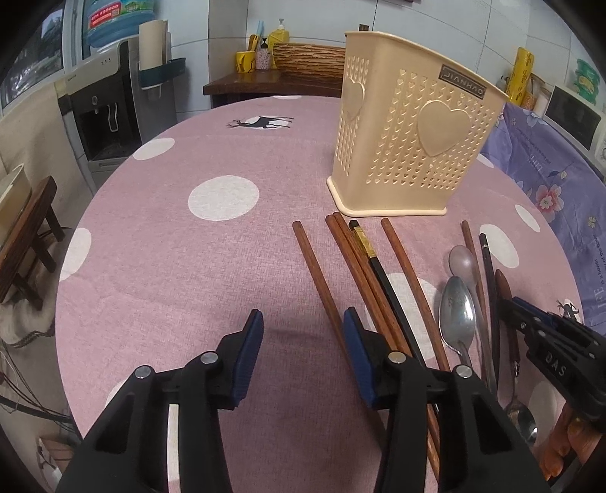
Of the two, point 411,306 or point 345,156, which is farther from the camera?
point 345,156

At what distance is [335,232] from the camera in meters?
0.184

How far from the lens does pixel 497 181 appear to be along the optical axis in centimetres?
32.9

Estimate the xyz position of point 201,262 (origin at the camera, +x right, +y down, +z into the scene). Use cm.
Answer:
(-7.6, 0.6, 16.1)

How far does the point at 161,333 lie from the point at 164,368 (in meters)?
0.024

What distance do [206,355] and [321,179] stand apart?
0.207 metres

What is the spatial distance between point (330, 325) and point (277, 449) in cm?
8.4

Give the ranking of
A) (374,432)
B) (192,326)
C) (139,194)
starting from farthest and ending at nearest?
(139,194) > (192,326) > (374,432)

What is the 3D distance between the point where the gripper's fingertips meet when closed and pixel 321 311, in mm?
20

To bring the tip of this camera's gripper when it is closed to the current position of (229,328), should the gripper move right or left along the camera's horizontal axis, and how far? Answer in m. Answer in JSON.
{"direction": "left", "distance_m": 0.046}

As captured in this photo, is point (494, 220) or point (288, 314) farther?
point (494, 220)

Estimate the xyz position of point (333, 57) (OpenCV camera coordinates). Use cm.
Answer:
(9.4, -61.1, 52.4)

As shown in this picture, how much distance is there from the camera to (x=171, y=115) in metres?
0.684

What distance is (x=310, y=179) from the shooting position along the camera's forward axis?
0.236 m

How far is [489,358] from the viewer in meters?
0.122

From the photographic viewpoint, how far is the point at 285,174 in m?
0.238

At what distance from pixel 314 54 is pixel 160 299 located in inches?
30.25

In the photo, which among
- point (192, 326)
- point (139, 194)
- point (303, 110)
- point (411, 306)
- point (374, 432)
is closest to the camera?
point (374, 432)

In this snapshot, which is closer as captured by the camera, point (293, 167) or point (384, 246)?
point (384, 246)

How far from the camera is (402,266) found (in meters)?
0.175

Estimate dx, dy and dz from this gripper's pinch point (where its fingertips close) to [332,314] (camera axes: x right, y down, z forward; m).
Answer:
(0.018, 0.003, 0.013)

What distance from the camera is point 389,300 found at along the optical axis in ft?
0.497

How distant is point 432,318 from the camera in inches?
5.66

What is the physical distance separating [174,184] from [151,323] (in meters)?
0.157

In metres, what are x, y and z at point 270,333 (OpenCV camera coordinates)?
(-0.020, 0.048, 0.135)

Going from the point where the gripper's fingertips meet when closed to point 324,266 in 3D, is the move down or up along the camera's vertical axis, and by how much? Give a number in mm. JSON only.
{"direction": "up", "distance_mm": 26}

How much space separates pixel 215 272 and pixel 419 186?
187 millimetres
